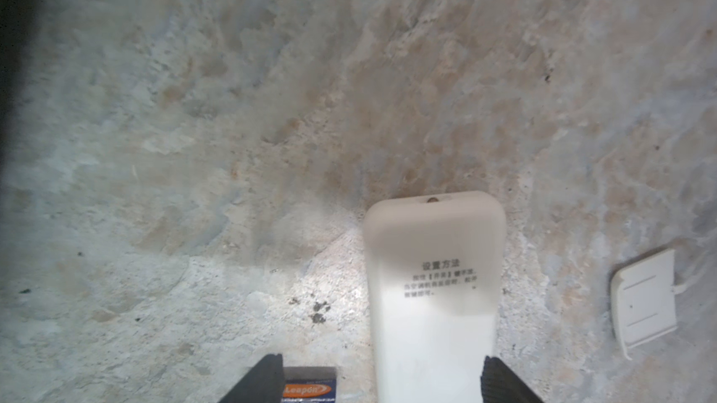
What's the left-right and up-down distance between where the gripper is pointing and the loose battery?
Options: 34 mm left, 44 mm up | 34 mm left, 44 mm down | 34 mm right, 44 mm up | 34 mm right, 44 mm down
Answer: 34 mm left, 44 mm down
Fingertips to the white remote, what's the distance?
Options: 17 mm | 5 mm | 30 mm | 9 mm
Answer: 30 mm
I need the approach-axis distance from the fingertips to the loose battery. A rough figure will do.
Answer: 22 mm
